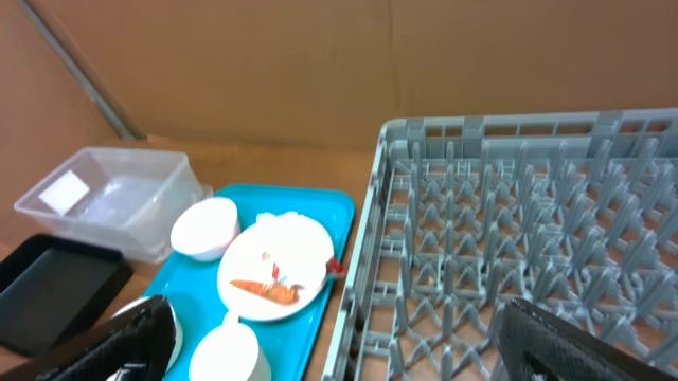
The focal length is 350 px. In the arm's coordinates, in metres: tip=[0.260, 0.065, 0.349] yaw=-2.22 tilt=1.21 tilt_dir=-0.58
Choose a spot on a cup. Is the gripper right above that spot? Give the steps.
Cup: at (229, 358)
Where the gripper would land: below the picture
Offset right in the picture ≈ -0.180 m
Offset up in the picture ≈ 0.092 m
Picture right, in the arm's axes = (cos(yaw), sin(yaw)) = (cos(-2.22), sin(-2.22)) = (-0.605, -0.797)
Picture up, in the arm's axes = (-sin(yaw), cos(yaw)) = (0.797, -0.605)
Move = offset right * picture right + offset up * picture up = -0.180 * (-0.605, -0.797) + 0.092 * (0.797, -0.605) = (0.182, 0.088) m
New position = tip + move = (0.260, 0.065) + (0.182, 0.088) = (0.442, 0.153) m
Length of the move = sqrt(0.182^2 + 0.088^2) = 0.202 m
Lined up (within 0.02 m)? 0.202 >= 0.02, so no
